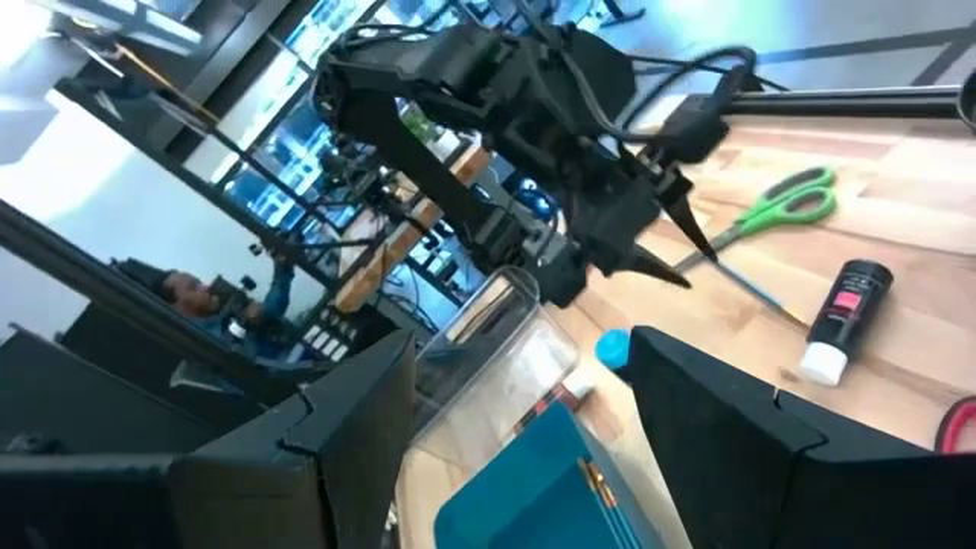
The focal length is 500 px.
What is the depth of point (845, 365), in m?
0.37
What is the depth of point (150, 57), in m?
4.39
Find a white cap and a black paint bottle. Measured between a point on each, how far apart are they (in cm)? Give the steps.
White cap: at (825, 359), depth ≈ 36.1 cm
Black paint bottle: at (848, 311), depth ≈ 36.7 cm
Gap across the image ≈ 4.0 cm
Depth gap = 36.7 - 36.1 = 0.6 cm
Straight-line distance = sqrt(gap across the image^2 + depth gap^2) = sqrt(4.0^2 + 0.6^2) = 4.0 cm
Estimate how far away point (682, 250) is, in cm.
59.7
